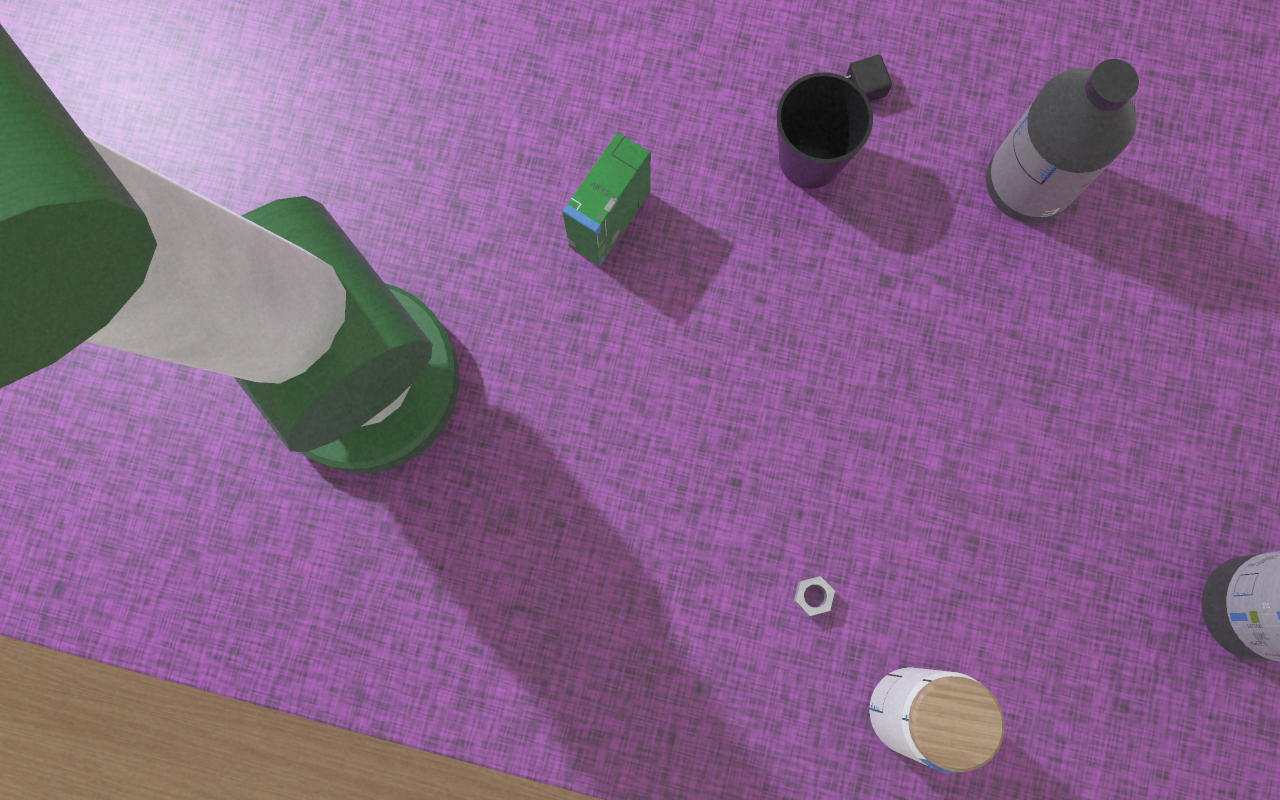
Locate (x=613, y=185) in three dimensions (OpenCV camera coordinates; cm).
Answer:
(-1.9, -15.3, 88.8)

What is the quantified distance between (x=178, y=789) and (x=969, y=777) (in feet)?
4.17

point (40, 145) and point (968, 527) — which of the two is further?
point (968, 527)

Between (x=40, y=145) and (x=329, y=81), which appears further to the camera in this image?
(x=329, y=81)

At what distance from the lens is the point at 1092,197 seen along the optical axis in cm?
97.3

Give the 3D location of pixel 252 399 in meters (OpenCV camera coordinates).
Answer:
(-0.236, 0.000, 0.758)

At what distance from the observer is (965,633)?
2.987 feet

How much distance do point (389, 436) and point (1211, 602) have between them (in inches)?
23.85

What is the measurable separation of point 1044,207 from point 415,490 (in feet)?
1.70

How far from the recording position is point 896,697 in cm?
81.5

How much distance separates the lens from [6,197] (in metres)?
0.39

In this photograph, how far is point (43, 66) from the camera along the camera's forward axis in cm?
99.5

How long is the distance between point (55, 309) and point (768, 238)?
0.61m

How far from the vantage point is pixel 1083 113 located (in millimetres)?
822

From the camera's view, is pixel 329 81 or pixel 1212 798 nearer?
pixel 1212 798

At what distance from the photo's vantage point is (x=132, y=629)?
2.994 feet

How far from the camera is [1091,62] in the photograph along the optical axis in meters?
0.99

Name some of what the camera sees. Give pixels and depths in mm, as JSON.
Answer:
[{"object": "box", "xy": [608, 198], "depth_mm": 887}, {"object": "charger", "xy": [871, 77], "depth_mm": 967}]
